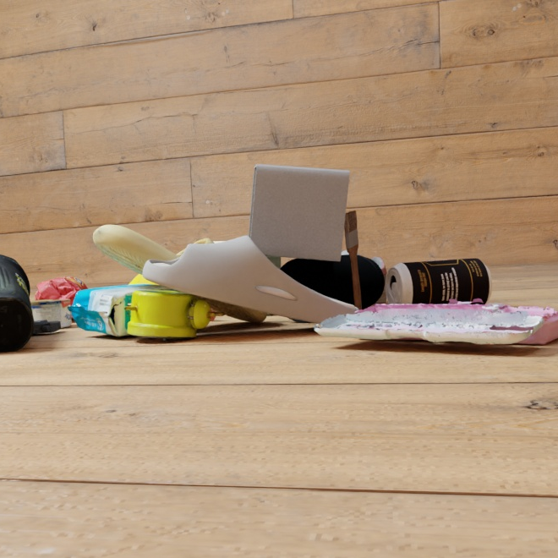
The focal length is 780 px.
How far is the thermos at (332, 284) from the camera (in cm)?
110.2
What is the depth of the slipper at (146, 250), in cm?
101.5
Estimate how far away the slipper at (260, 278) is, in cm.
90.9
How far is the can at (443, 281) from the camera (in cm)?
106.9
